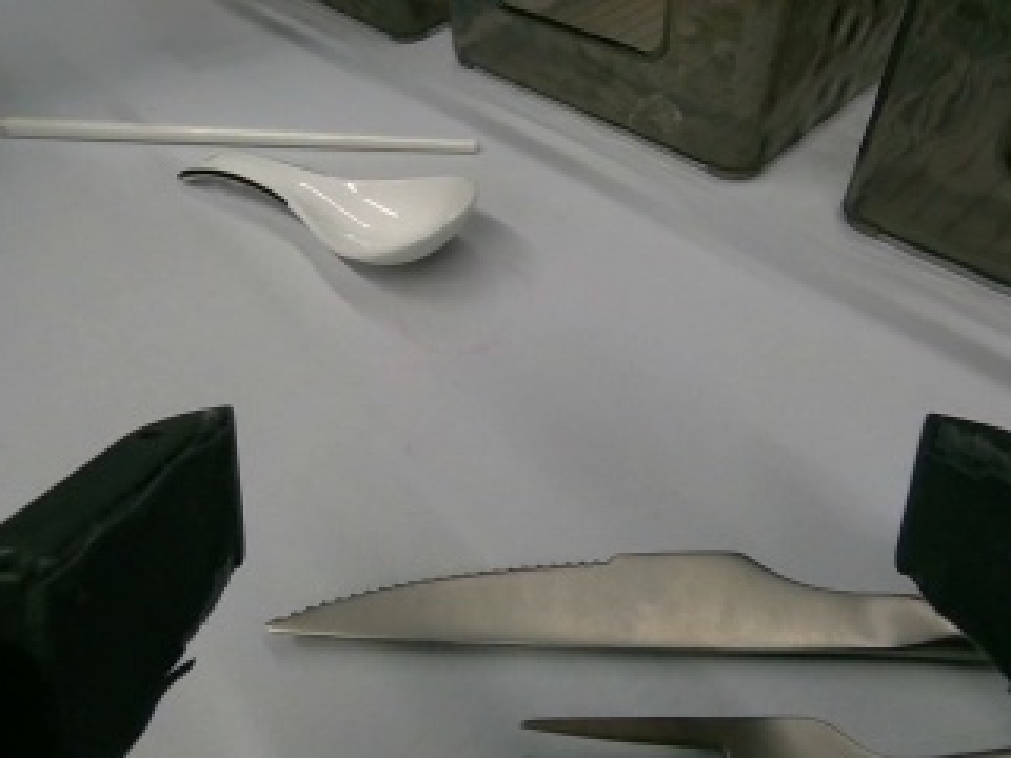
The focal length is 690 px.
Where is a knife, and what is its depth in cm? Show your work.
Pixel: (646, 601)
Edges: (626, 649), (630, 555)
Size in pixels = sqrt((630 - 626)**2 + (649 - 555)**2) = 94 px
Real size ~ 1.9 cm
Distance = focal length * real size / size in pixels = 690 * 1.9 / 94 = 13.9 cm
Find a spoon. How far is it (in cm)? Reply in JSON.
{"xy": [383, 219], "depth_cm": 20.8}
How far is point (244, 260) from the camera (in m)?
0.226
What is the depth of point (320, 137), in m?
0.270
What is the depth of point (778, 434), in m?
0.160
